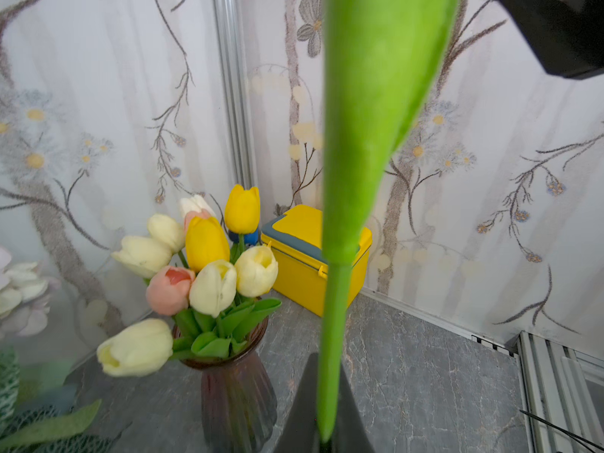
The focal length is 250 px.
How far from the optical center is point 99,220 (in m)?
0.492

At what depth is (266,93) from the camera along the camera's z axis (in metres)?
0.589

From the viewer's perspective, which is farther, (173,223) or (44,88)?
(44,88)

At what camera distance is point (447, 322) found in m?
0.589

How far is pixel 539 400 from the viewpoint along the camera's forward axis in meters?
0.400

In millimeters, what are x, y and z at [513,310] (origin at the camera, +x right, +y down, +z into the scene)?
(448, 167, 502)

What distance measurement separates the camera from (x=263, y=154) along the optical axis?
66.9 cm

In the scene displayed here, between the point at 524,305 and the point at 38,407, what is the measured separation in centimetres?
69.6

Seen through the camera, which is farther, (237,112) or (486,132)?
(237,112)

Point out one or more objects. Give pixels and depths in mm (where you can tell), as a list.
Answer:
- stem (329,333)
- vase (236,400): 302 mm

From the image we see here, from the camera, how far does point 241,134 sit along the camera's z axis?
652 millimetres

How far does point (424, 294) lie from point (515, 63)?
0.455 meters

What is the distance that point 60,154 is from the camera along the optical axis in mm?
424

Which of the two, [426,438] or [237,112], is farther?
[237,112]

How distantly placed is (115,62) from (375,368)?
664 millimetres

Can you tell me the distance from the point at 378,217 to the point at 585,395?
460 millimetres

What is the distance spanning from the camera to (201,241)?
20.8cm

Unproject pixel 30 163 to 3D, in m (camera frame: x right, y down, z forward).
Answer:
(-0.391, -0.085, 0.398)
